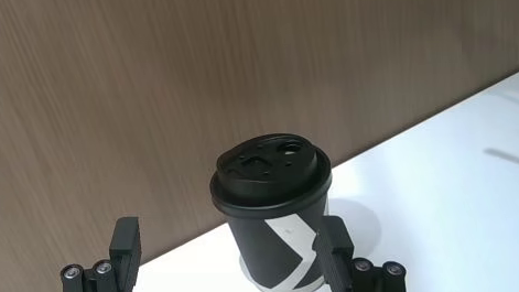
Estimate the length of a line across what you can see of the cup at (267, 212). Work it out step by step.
Real span: about 12.2 cm
Opposite edges: (262, 291), (274, 134)
Apparent span = sqrt((274 - 262)^2 + (291 - 134)^2) = 157 px
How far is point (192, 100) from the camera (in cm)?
38.8
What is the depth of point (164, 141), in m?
0.39
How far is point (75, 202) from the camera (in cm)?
37.1
